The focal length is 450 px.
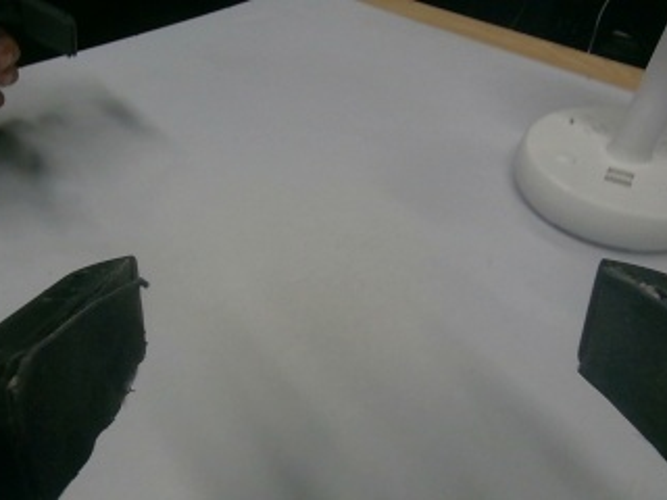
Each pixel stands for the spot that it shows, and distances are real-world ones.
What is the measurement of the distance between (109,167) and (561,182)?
0.30 meters

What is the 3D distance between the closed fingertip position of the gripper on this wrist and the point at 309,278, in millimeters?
138

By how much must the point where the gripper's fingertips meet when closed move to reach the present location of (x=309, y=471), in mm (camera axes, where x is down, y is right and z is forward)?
(82, -14, 66)

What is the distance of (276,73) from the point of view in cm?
42.6

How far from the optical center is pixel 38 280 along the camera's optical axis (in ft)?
0.82

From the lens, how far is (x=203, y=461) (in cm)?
18.2

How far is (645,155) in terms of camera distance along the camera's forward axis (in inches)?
10.40

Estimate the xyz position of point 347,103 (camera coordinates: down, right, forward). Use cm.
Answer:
(-12.5, 1.1, 38.5)

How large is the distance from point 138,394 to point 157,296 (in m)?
0.06

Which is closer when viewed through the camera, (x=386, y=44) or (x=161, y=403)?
(x=161, y=403)

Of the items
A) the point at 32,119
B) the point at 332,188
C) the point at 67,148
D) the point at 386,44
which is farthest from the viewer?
the point at 386,44

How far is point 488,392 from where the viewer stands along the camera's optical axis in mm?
202

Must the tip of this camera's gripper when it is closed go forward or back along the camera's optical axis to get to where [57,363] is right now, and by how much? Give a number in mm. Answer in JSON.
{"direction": "back", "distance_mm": 52}

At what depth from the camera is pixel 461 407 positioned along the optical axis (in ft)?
0.65

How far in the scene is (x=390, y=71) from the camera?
42.5 centimetres

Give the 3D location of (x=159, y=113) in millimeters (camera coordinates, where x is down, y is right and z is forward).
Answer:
(-117, -149, 380)

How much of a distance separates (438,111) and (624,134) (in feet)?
0.47

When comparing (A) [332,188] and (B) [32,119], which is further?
(B) [32,119]

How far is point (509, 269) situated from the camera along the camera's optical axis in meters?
0.25

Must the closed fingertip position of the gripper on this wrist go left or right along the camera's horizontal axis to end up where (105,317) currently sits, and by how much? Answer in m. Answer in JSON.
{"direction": "left", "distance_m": 0.041}

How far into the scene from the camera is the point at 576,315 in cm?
23.0

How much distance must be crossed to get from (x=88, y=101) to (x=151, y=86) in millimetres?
57

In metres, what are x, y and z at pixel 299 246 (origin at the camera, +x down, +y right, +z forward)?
(-0.002, -0.020, 0.267)

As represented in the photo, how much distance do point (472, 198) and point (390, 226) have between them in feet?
0.19

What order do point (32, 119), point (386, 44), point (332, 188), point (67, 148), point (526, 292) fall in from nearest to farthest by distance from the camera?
point (526, 292), point (332, 188), point (67, 148), point (32, 119), point (386, 44)

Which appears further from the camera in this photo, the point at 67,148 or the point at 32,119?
the point at 32,119

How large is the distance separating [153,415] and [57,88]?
366mm
